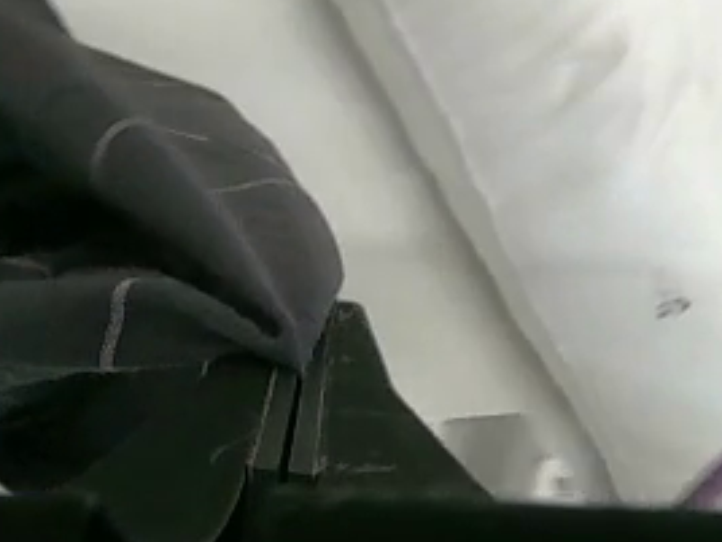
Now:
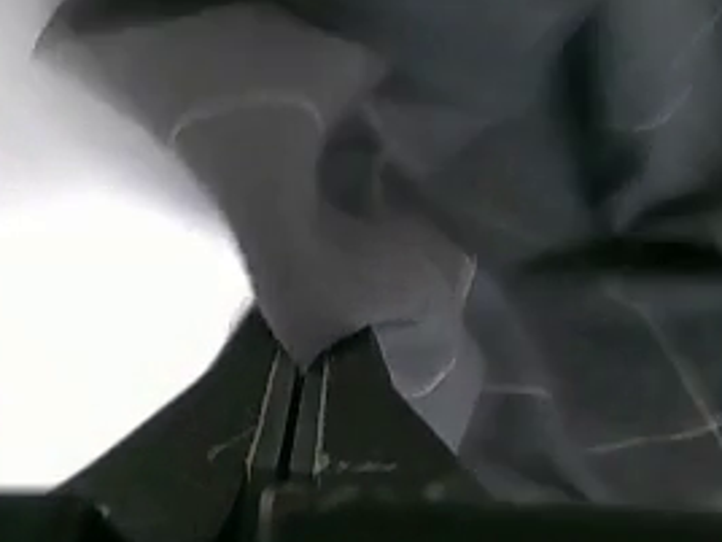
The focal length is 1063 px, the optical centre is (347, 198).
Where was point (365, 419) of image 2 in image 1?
on the gripper
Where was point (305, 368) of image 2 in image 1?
on the gripper
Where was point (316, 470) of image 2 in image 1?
on the gripper
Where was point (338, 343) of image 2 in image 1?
on the gripper
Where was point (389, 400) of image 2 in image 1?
on the gripper
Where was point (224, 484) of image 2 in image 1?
on the gripper
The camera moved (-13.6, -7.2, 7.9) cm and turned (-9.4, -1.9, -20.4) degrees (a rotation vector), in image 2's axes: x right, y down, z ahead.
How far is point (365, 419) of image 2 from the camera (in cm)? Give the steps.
In image 1: it moves with the camera, so can't triangulate
Depth by eye ≈ 9.6 cm
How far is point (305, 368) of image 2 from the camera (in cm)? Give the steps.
In image 1: it moves with the camera, so can't triangulate
Depth by eye ≈ 11.1 cm
